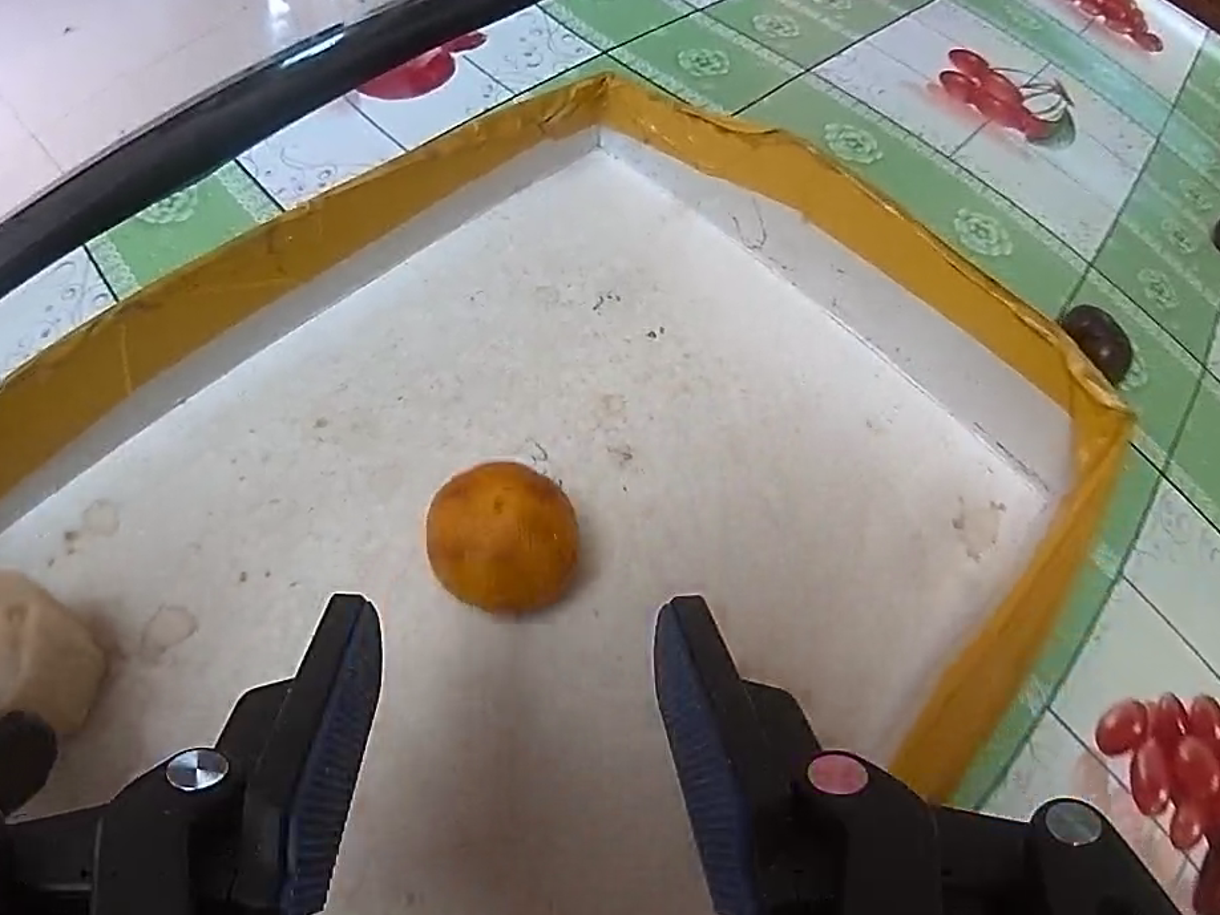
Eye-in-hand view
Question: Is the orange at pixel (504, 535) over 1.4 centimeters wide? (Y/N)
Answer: Y

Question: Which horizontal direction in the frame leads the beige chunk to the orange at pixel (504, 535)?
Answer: Right

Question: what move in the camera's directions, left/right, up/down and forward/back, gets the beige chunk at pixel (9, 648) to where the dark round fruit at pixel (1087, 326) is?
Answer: Right by 27.5 centimeters / up by 7.3 centimeters / forward by 6.2 centimeters

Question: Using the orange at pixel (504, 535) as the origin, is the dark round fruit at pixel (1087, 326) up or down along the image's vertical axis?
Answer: Up

